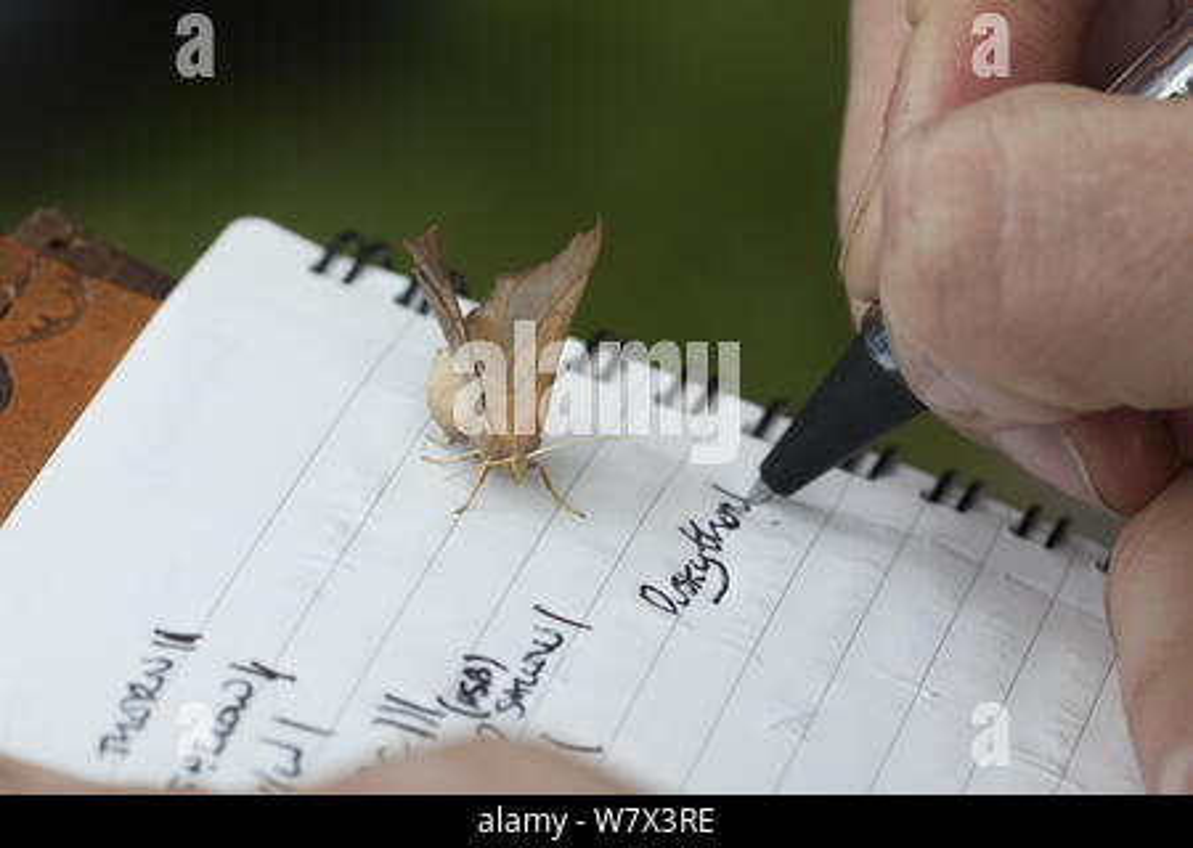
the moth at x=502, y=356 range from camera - 0.189 m.
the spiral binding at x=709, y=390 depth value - 0.202 m.
